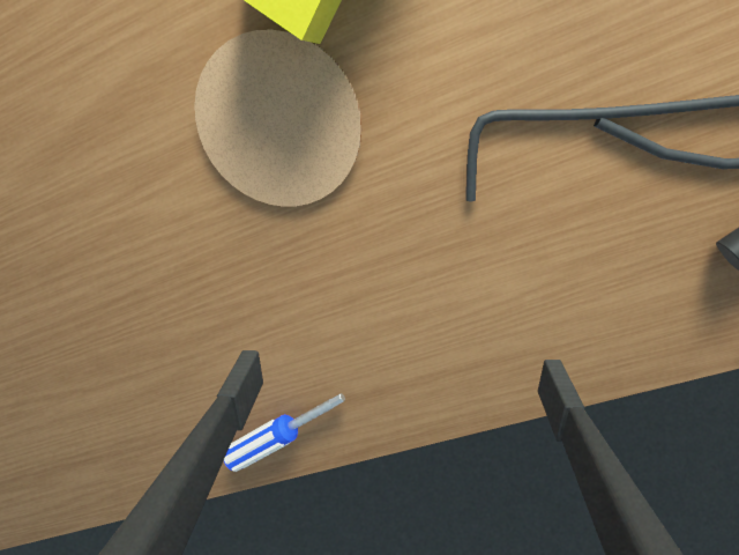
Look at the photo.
Q: Compare the coaster at column 277, row 118 with the screwdriver at column 271, row 436: which one is closer to the camera?
A: the coaster
Q: Estimate depth: the point at column 122, row 446. I need it in mm.
A: 365 millimetres
Q: How far off is the point at column 458, row 296 from whoever took this picture (mm)?
A: 273 millimetres
Q: Do you think the point at column 97, row 431 or the point at column 320, row 75 is closer to the camera?
A: the point at column 320, row 75
Q: At what distance from the camera does the point at column 346, row 148 appear (mm)?
A: 235 millimetres
Q: In the actual world, the coaster at column 277, row 118 is how far from the screwdriver at column 271, row 436 (mm)?
A: 217 millimetres
Q: The point at column 452, row 296 and the point at column 320, row 75: distance (mm)?
A: 148 millimetres
Q: Along the viewing direction, how far away is the point at column 284, row 263 (mm)?
A: 275 millimetres
